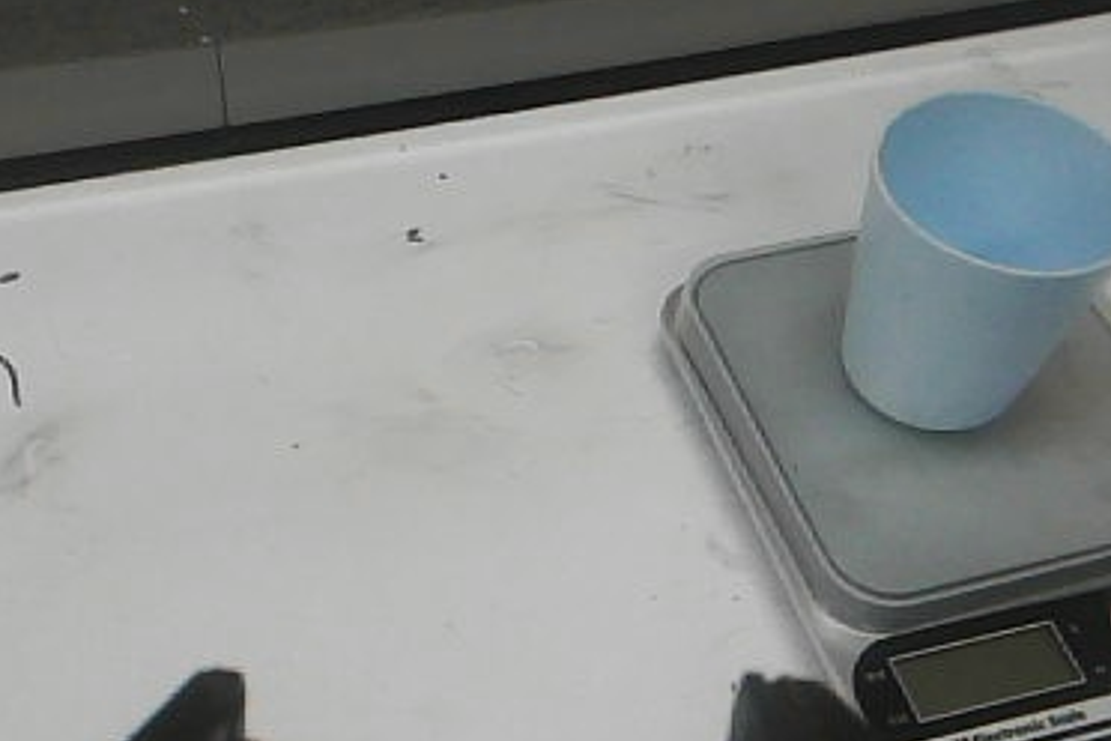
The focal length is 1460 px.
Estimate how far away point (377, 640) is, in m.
0.443
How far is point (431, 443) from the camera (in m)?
0.491
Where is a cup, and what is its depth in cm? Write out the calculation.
Pixel: (1001, 216)
Endpoints: (858, 387), (1066, 113)
Size in the image = √((1066 - 858)² + (387 - 113)²) = 344 px
Real size ≈ 9.8 cm
Depth = focal length × real size / size in the image = 1460 × 9.8 / 344 = 41.6 cm
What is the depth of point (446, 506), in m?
0.475
